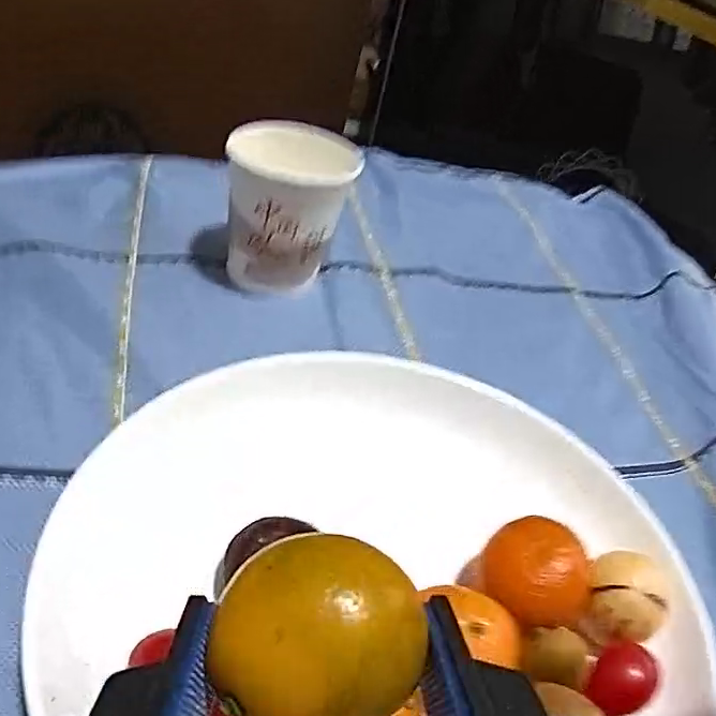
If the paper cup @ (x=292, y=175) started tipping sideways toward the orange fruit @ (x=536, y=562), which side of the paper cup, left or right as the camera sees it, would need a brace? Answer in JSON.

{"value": "right"}

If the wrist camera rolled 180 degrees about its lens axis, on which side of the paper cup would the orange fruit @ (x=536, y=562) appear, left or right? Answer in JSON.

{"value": "left"}

